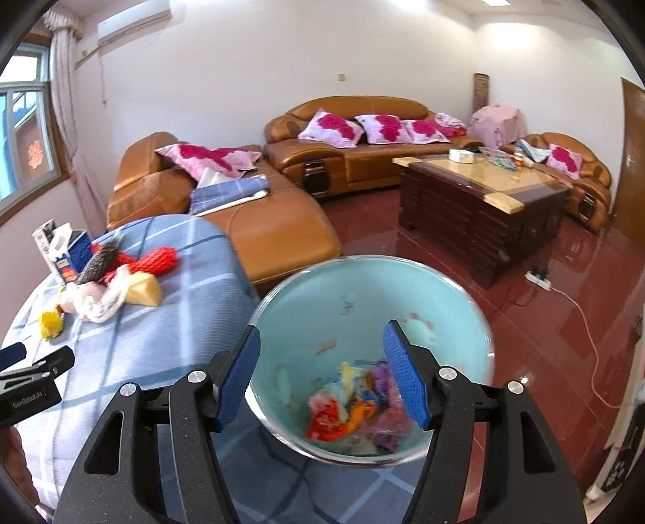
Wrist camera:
| the spot at (460, 137) observed depth | 2.20 metres. |
| estimated depth of the spot at (396, 342) | 0.10 metres. |
| the spot at (279, 125) depth from viewpoint | 2.07 metres. |
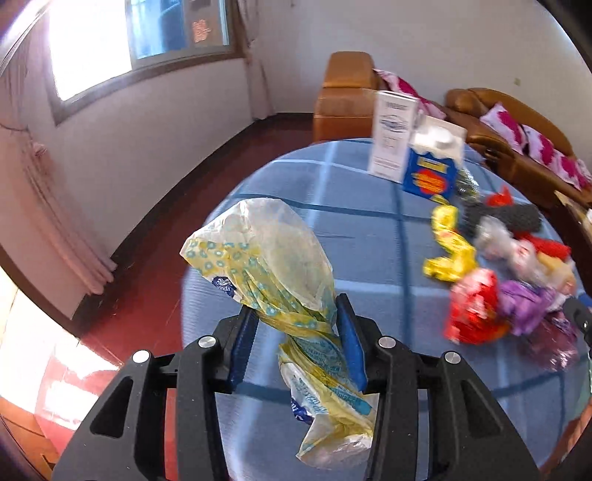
| the spot at (376, 197) observed depth | 0.29 metres. |
| estimated depth of the spot at (197, 275) | 0.20 metres. |
| the spot at (225, 370) depth from viewpoint | 0.06 metres. |
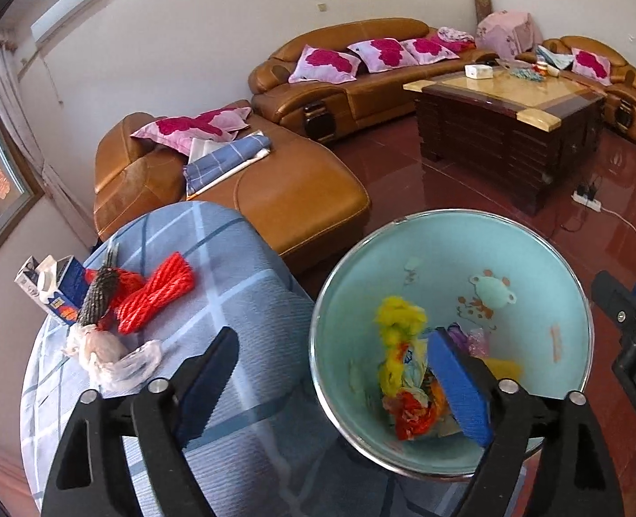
| the spot at (501, 178) observed depth | 0.98 metres. |
| estimated depth of the spot at (127, 256) | 0.37 metres. |
| the spot at (200, 83) depth from viewpoint | 1.90 metres. |
